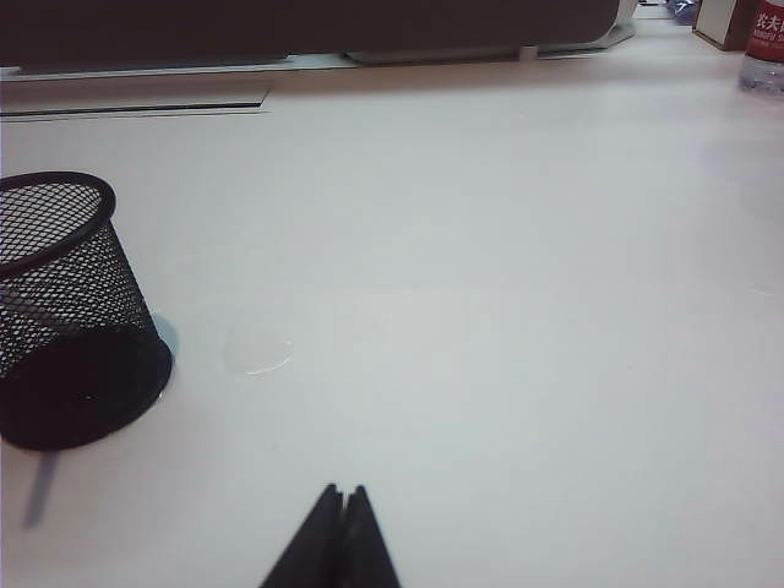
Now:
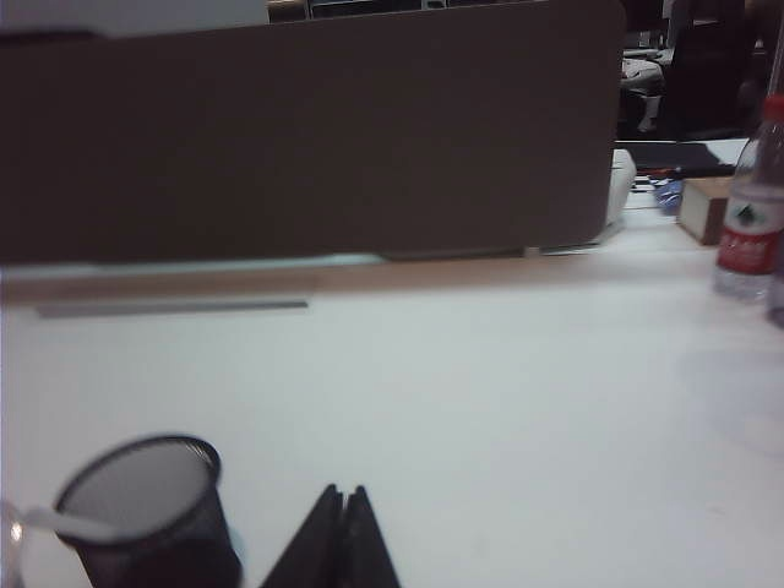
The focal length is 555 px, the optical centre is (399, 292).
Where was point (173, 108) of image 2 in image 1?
out of view
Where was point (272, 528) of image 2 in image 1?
[209, 315]
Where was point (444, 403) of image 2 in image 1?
[422, 196]
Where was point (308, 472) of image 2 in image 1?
[255, 261]
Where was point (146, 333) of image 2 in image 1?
[64, 132]
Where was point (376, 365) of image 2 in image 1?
[342, 161]
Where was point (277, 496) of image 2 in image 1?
[217, 285]
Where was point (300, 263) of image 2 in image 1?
[254, 68]
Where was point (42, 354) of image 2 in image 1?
out of view
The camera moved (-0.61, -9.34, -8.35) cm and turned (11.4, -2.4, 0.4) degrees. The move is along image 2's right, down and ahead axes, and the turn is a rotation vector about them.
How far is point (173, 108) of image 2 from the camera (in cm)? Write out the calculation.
In image 1: out of view, so can't triangulate
Depth ≈ 74.2 cm
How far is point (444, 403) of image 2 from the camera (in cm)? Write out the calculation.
In image 1: (422, 196)
Lens distortion: small
Corrected for the turn = (422, 196) rotated by (-11.4, 2.4, -0.4) degrees = (445, 307)
Parallax in y = 307 - 403 = -96 px
Pixels from centre = 307 - 292 = 15 px
Depth = (focal length × move down - pixels from centre × move ahead) / parallax = (555 × (-9.34) - 15 × (-8.35)) / (-96) = (-5183.7 - (-125.25)) / (-96) = -5058.45 / (-96) = 52.7 cm
